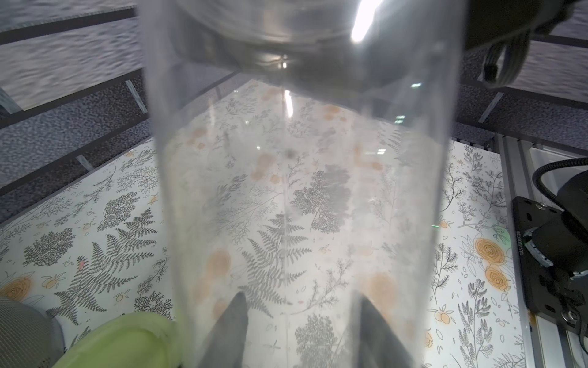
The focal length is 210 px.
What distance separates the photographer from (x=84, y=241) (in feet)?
1.027

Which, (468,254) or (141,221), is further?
(141,221)

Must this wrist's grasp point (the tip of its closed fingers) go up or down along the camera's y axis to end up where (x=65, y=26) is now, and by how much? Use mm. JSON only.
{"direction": "up", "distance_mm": 293}

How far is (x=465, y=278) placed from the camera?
28.7 cm

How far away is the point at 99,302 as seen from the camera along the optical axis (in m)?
0.261

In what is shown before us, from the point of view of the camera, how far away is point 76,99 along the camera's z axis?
38.2 centimetres

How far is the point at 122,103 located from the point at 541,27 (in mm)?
605

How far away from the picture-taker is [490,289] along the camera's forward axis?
0.279 metres

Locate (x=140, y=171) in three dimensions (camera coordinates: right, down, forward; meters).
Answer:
(-0.311, -0.021, 0.409)

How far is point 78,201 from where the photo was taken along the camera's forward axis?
0.360 meters

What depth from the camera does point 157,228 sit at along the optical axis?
329 millimetres

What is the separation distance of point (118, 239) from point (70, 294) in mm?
75

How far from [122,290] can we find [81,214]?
6.75 inches

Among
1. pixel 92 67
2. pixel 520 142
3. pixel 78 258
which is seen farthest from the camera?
pixel 520 142

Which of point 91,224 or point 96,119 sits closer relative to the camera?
point 91,224

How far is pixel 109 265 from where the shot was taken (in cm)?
29.1

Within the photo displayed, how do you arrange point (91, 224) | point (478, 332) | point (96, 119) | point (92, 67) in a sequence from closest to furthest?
point (478, 332), point (91, 224), point (92, 67), point (96, 119)

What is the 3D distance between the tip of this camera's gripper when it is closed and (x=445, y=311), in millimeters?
270

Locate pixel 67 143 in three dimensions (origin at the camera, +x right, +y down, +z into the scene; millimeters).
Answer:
(-437, -69, 392)

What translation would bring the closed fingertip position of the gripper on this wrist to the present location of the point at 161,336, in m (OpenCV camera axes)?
(-0.085, 0.040, 0.034)

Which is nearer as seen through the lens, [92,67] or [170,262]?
[170,262]

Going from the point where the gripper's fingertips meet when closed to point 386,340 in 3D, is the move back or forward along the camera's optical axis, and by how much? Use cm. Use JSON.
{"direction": "back", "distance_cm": 2.9}

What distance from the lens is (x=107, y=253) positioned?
0.302 metres

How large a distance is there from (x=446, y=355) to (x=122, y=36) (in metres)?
0.710

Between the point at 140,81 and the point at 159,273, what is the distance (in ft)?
1.334

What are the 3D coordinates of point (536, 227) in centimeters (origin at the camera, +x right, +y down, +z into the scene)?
(37.8, 6.6, 32.5)

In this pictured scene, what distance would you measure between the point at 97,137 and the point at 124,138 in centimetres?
4.8
